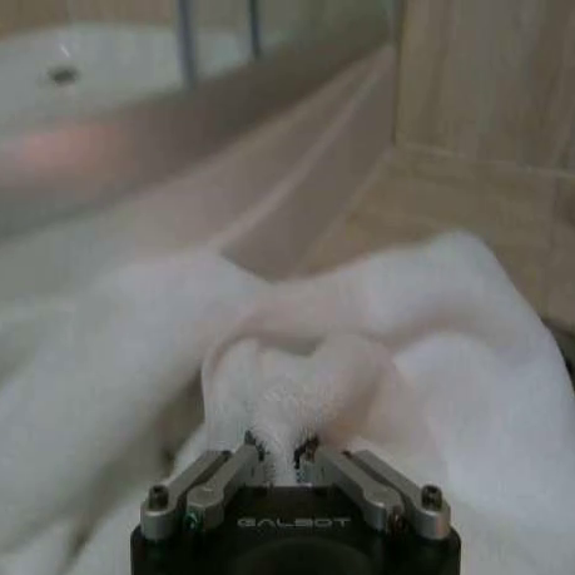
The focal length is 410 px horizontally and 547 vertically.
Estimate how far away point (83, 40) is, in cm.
100.0
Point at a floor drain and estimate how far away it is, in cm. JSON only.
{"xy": [64, 74], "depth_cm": 89.5}
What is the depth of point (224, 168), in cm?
44.2
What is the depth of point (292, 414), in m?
0.183
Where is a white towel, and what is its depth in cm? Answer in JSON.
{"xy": [410, 356], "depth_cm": 24.6}
